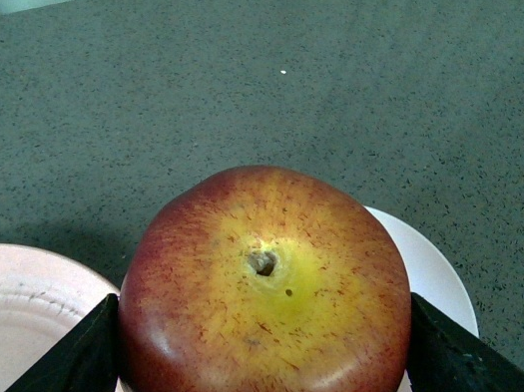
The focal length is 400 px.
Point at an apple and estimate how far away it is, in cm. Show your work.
Pixel: (265, 303)
Edges: (119, 312), (409, 312)
Size in pixels = 409 - 119 = 290 px
True size: about 6.4 cm
Depth = focal length * true size / size in pixels = 400 * 6.4 / 290 = 8.8 cm
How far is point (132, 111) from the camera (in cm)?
32.3
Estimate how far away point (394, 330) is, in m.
0.082
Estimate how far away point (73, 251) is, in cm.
25.7
